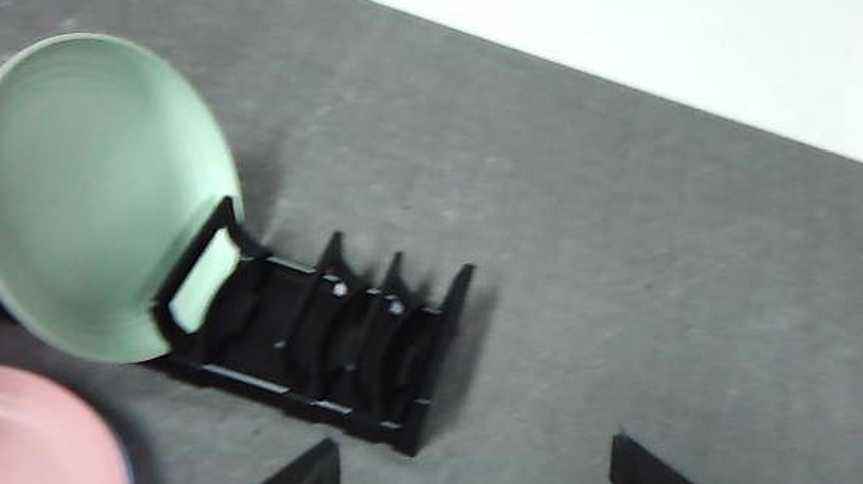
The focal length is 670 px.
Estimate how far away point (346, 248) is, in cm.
55.5
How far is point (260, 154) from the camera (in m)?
0.60
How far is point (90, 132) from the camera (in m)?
0.42
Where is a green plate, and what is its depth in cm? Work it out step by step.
Location: (111, 166)
Endpoints: (112, 38), (112, 360)
Apparent span = 360 - 38 = 322 px
Physical span ~ 19.4 cm
Distance from the camera = focal length * physical span / apparent span = 670 * 19.4 / 322 = 40.4 cm
